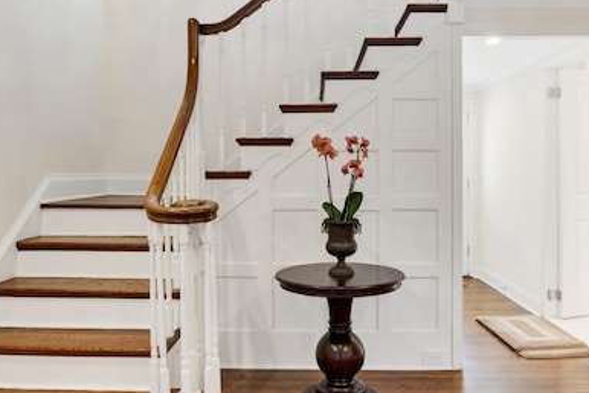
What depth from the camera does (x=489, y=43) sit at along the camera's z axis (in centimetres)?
358

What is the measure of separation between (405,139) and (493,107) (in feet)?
9.15

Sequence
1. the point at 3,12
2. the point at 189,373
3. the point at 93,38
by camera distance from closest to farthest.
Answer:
the point at 189,373, the point at 3,12, the point at 93,38

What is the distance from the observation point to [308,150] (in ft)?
9.81

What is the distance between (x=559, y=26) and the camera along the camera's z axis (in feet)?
9.59

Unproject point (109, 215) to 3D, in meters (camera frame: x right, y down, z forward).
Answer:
(-1.11, 0.11, 2.99)

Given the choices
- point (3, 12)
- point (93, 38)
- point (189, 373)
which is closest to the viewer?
point (189, 373)

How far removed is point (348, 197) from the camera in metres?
2.57

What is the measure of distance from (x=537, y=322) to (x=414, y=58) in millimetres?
2352

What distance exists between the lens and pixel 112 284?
2609 mm

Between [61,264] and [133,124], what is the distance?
1564 mm

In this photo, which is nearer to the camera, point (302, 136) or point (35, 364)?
point (35, 364)

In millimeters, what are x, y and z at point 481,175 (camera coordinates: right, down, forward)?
(2177, -245, 5672)

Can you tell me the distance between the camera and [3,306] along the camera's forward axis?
8.28 feet

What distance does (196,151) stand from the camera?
8.69 ft

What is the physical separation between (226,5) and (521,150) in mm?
2988

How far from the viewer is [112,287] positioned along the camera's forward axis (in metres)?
2.54

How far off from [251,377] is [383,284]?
3.54ft

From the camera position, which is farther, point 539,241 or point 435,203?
point 539,241

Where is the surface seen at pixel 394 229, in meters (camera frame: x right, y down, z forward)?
(0.61, 0.20, 3.01)

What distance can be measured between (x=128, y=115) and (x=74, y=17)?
85 centimetres

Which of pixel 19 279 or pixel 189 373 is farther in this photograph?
pixel 19 279

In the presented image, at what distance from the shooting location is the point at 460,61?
296cm
